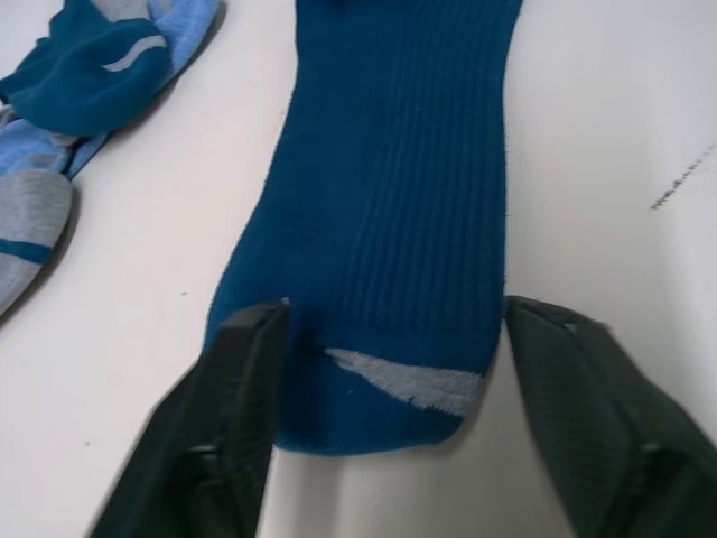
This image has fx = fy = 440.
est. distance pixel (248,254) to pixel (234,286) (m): 0.010
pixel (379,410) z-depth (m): 0.090
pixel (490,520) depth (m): 0.082
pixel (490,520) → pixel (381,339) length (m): 0.040
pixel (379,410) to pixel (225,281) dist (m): 0.055
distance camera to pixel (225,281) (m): 0.119
